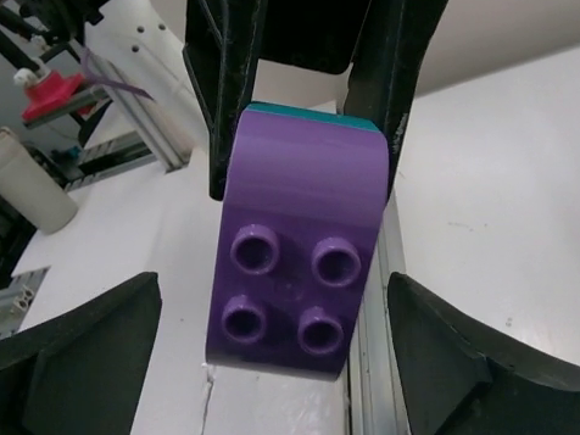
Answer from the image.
Point <85, 263> sits 750 mm from the camera.
The camera sees point <202, 357> at a depth of 532 mm.
In the real scene, point <564, 202> and point <457, 78> are separated by 330 mm, point to point.
Looking through the camera, point <88, 195> is about 915 mm away.
The z-distance from the camera to point <71, 73> is 1659 mm.
The estimated depth of point <208, 412> from the camera is 476 mm.
